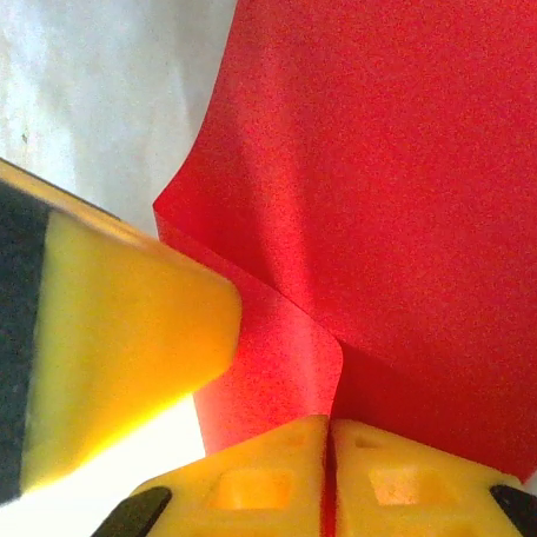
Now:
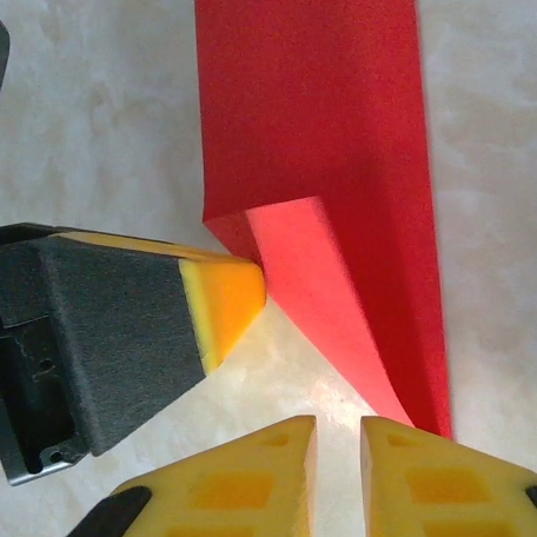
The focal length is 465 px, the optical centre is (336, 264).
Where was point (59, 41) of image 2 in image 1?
out of view
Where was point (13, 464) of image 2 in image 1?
moved
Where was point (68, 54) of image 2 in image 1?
out of view
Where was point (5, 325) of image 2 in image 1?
out of view
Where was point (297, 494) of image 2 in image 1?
on the gripper
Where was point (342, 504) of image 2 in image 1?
out of view
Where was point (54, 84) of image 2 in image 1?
out of view
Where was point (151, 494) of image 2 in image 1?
on the gripper
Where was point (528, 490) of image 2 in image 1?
on the gripper
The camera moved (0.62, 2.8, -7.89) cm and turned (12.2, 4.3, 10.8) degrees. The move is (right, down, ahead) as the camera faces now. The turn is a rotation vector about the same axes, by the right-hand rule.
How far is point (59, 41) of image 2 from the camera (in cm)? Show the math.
In image 1: out of view, so can't triangulate
Depth ≈ 25.0 cm
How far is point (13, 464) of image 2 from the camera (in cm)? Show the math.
In image 1: it moved, so can't triangulate
Depth ≈ 12.0 cm
